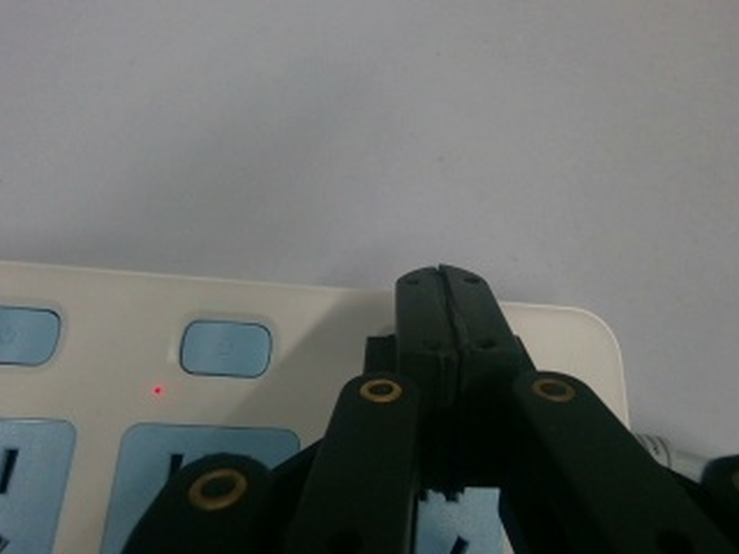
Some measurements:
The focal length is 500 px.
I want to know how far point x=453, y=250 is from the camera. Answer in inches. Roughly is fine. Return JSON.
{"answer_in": 6}

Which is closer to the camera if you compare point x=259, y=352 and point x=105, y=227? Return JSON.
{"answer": "point x=259, y=352"}

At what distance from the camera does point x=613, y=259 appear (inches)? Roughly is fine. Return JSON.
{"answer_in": 6}

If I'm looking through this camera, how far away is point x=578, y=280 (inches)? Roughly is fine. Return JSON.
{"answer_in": 6}

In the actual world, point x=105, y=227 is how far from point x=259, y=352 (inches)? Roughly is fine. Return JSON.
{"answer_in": 3}

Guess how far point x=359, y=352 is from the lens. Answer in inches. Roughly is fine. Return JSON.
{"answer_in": 4}

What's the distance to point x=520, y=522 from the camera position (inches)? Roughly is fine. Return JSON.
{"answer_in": 3}

